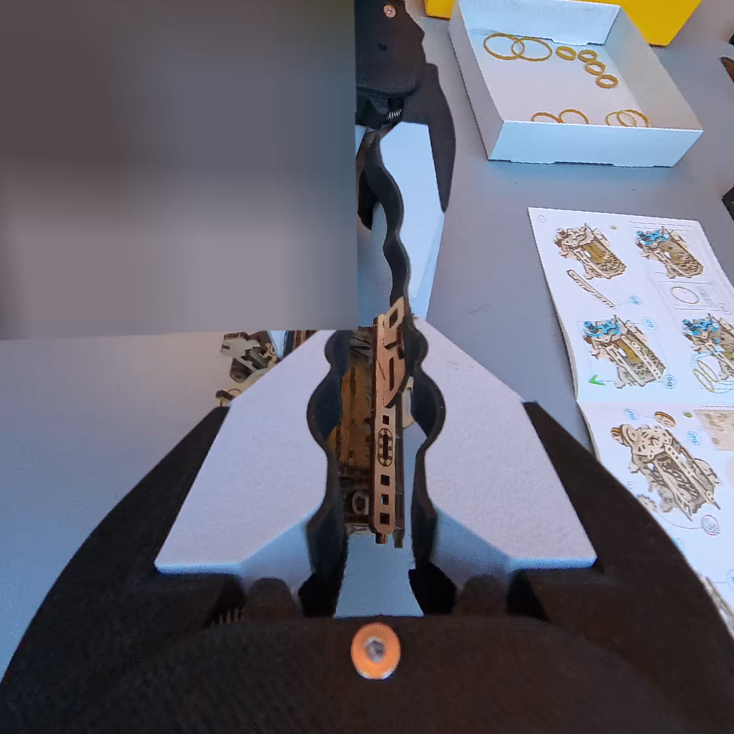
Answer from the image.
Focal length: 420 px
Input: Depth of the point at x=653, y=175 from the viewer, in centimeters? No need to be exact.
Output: 34 cm.
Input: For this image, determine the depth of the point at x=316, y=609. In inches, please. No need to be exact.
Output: 7 in.
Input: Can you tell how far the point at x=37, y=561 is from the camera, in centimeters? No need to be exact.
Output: 19 cm.
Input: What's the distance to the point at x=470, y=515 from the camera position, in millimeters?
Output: 70 mm.
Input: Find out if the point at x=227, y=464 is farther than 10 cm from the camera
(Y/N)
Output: N.
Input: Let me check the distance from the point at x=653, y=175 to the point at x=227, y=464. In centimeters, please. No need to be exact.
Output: 41 cm.
